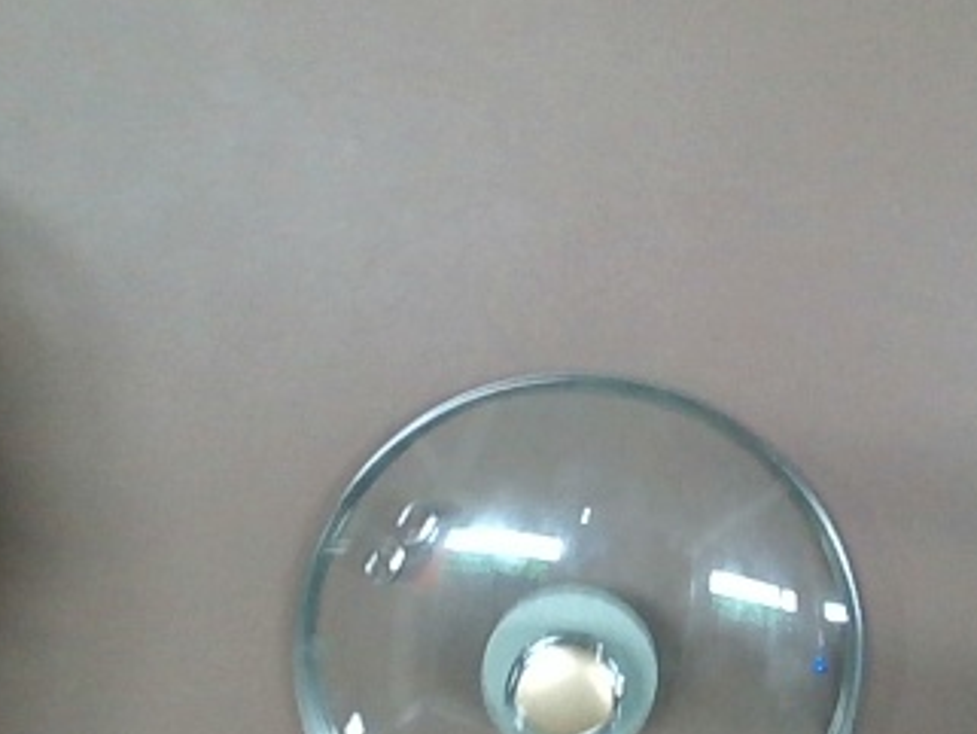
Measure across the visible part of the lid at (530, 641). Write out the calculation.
Actual size ≈ 23.9 cm
Edge pixels: (306, 604), (855, 695)
Size in pixels = √((855 − 306)² + (695 − 604)²) = 556 px
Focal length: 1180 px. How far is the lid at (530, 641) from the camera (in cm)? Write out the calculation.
Depth = focal length × actual size / size in pixels = 1180 × 23.9 / 556 = 50.7 cm
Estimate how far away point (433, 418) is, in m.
0.494
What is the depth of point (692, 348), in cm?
49.0
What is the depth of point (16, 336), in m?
0.495
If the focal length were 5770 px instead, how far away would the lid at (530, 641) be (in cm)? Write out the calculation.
Depth = focal length × actual size / size in pixels = 5770 × 23.9 / 556 = 248.0 cm
